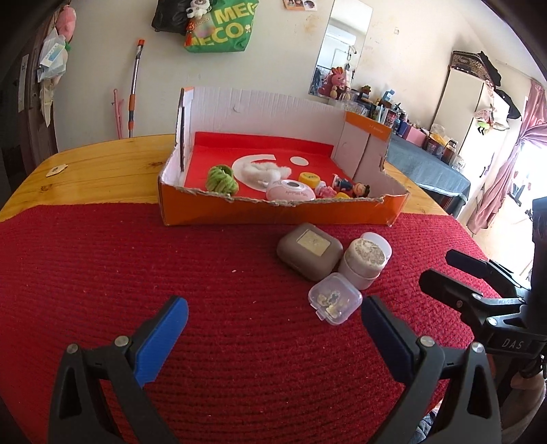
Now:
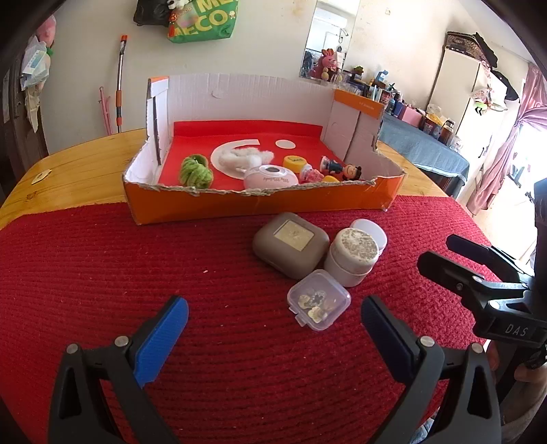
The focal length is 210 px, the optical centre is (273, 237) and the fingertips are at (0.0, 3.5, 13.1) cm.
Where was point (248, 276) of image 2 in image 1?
[273, 277]
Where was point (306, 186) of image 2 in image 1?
[325, 200]
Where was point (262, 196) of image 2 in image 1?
[288, 207]
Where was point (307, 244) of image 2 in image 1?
[325, 250]
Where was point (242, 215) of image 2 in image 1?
[264, 224]
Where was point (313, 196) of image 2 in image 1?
[330, 210]
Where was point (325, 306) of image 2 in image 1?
[341, 304]
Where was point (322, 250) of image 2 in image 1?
[337, 257]
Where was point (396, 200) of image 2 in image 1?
[399, 217]
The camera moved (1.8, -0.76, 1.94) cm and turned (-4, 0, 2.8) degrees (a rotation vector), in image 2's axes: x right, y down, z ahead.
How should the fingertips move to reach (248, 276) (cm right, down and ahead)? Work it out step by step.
Match in image 1: (273, 277)
Lens distortion: small
Corrected for the turn = (273, 277) rotated by (4, 0, -2.8) degrees = (275, 262)
Parallax in x = 275 − 248 = 27 px
Pixels from centre = 275 − 273 = 2 px
Depth = (focal length × move right − pixels from centre × move ahead) ÷ parallax = (210 × 1.8 − 2 × 1.94) ÷ 27 = (378 − 3.88) ÷ 27 = 374.12 ÷ 27 = 13.9 cm
Right of the camera = (x − centre x) × depth ÷ focal length = (248 − 273) × 13.9 ÷ 210 = -1.7 cm
Down from the camera = (y − centre y) × depth ÷ focal length = (276 − 237) × 13.9 ÷ 210 = 2.6 cm
Offset = (right, down, depth) − fingertips = (-1.7, 2.6, 13.9) − (0.0, 3.5, 13.1) = (-1.7, -0.9, 0.8) cm
Between the fingers? maybe
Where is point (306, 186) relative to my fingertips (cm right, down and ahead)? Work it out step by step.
Match in image 1: (325, 200)
Lens distortion: small
Corrected for the turn = (325, 200) rotated by (4, 0, -2.8) degrees = (324, 182)
Parallax in x = 324 − 306 = 18 px
Pixels from centre = 324 − 273 = 51 px
Depth = (focal length × move right − pixels from centre × move ahead) ÷ parallax = (210 × 1.8 − 51 × 1.94) ÷ 18 = (378 − 98.94) ÷ 18 = 279.06 ÷ 18 = 15.5 cm
Right of the camera ≈ 2.5 cm
Down from the camera ≈ -3.9 cm
Offset = (right, down, depth) − fingertips = (2.5, -3.9, 15.5) − (0.0, 3.5, 13.1) = (2.5, -7.4, 2.4) cm
Between the fingers? no
